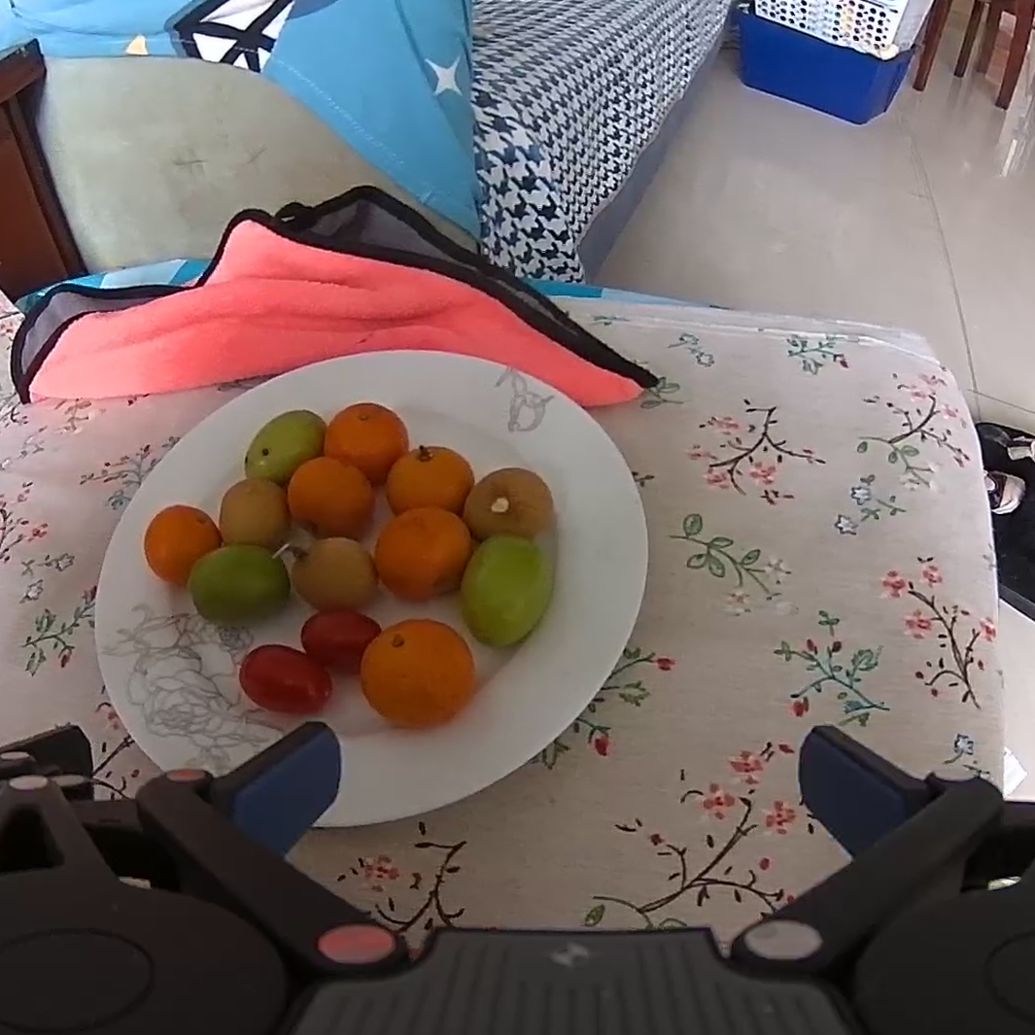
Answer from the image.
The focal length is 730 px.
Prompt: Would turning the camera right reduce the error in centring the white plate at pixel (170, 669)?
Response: no

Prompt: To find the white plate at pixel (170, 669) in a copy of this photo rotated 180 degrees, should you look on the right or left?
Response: right

